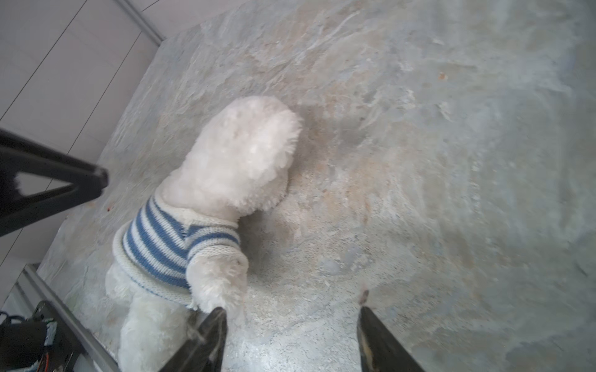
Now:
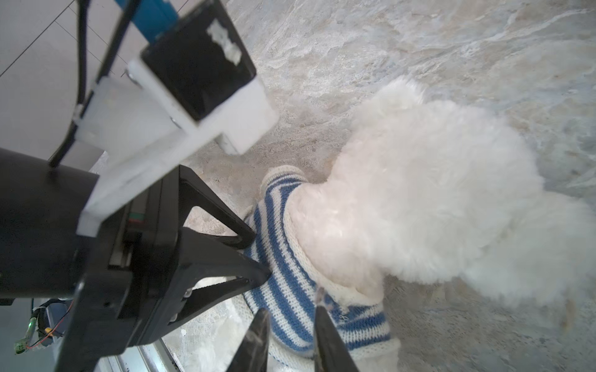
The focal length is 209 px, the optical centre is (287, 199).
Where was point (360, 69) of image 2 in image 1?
[237, 94]
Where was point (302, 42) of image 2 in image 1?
[198, 88]
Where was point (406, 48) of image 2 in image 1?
[263, 69]
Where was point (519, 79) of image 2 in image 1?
[328, 69]
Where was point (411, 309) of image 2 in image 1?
[282, 253]
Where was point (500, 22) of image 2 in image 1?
[314, 34]
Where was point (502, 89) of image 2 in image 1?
[319, 79]
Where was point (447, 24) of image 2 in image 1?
[285, 45]
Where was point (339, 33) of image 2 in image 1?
[221, 73]
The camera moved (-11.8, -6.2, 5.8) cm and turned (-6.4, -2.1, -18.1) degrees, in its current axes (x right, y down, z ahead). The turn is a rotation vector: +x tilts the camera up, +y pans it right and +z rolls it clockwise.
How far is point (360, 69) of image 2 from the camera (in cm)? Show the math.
In image 1: (237, 94)
Lens distortion: small, but non-square pixels can throw off triangulation
Depth by eye ≈ 30.4 cm
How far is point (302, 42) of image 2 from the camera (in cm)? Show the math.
In image 1: (198, 88)
Lens distortion: small, but non-square pixels can throw off triangulation
Depth by eye ≈ 37.7 cm
